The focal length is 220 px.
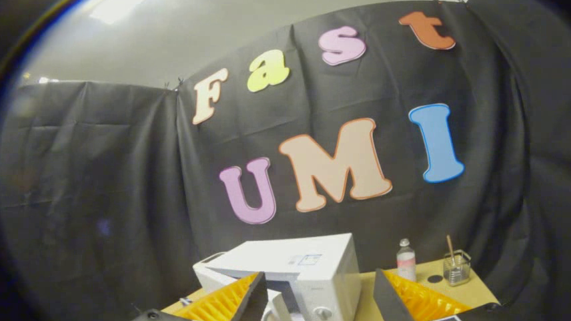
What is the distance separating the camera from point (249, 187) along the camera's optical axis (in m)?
0.883

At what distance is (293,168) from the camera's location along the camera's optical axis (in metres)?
0.799

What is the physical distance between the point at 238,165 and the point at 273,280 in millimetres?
594

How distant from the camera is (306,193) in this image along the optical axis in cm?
76.6

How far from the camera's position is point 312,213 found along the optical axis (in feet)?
2.486

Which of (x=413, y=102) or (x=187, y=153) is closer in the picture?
(x=413, y=102)

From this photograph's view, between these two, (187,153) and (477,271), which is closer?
(477,271)

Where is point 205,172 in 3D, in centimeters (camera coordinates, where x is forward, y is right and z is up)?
(100.5, -39.5, -5.7)

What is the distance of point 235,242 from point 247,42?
3.790 ft

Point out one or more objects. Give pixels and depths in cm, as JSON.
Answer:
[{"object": "oven", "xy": [297, 273], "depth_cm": 39.4}, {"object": "small bottle", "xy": [405, 260], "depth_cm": 49.5}]

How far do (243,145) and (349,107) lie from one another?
0.466 m

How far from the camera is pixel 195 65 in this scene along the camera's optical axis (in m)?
1.144

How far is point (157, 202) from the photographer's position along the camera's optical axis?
0.923 m

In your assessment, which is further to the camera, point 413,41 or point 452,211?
point 413,41

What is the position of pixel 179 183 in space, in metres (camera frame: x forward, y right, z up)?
(1.054, -0.578, -0.124)

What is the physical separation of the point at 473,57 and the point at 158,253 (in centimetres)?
173.7

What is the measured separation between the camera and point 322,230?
739 mm

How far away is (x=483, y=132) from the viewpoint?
1.649 ft
